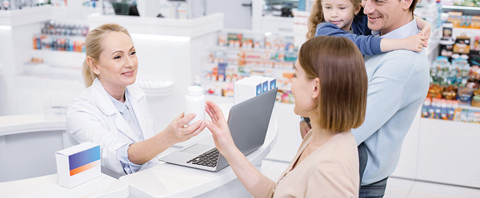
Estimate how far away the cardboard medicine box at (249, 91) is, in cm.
214.3
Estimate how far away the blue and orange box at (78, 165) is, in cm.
175.3
